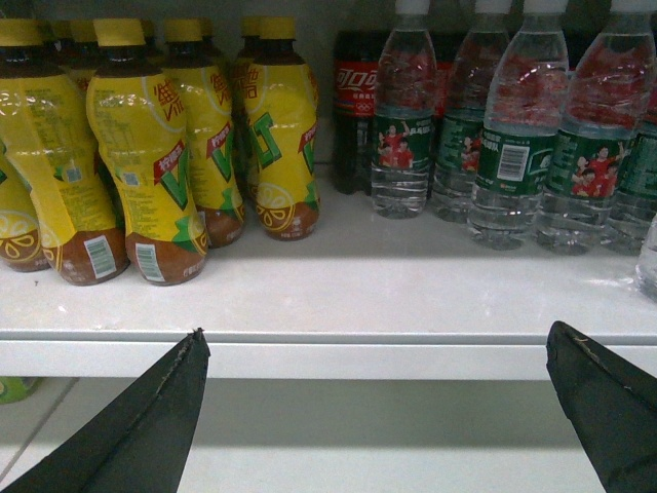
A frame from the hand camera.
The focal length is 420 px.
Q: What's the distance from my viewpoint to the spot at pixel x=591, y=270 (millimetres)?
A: That's 387 mm.
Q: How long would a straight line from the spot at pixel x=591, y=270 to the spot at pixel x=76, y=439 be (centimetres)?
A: roughly 42.7 cm
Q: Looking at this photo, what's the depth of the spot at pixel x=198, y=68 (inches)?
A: Roughly 13.5 in.
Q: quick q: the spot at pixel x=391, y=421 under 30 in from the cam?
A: Yes.
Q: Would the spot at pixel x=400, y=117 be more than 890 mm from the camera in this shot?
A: No.
